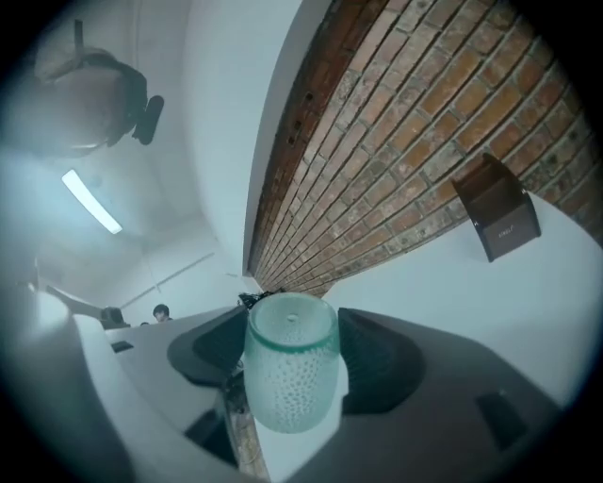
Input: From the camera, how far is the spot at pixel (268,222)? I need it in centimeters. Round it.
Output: 104
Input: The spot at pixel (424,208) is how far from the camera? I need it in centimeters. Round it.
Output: 31
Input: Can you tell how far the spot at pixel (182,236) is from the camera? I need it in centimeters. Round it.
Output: 237
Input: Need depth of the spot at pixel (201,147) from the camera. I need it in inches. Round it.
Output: 40
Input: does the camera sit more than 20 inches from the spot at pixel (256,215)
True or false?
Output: true
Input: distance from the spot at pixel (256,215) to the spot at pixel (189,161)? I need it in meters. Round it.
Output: 1.65
